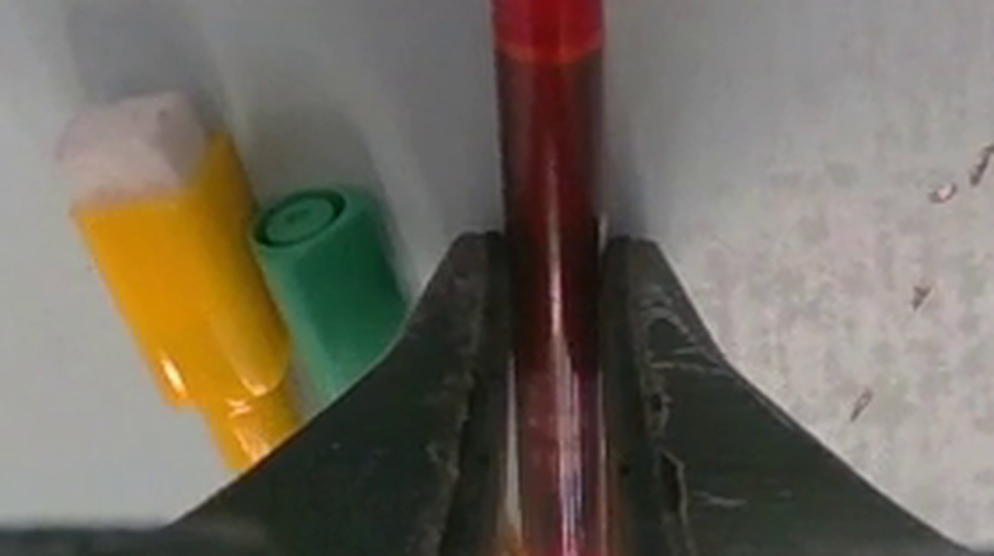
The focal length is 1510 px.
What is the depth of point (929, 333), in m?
0.153
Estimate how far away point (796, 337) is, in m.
0.154
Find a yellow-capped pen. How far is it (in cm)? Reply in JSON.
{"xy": [155, 173], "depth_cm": 13.6}
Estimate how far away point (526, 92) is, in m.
0.136
